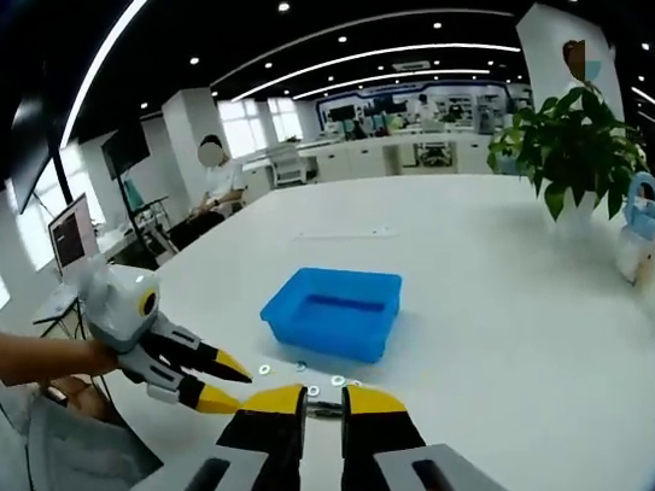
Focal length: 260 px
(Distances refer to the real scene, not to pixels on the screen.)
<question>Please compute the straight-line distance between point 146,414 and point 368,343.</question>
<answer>Close to 33.4 centimetres.</answer>
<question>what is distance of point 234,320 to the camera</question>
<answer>Its depth is about 40.8 centimetres.</answer>
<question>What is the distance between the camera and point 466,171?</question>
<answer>227.1 centimetres or so.</answer>
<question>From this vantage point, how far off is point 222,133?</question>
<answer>Somewhere near 382.0 centimetres.</answer>
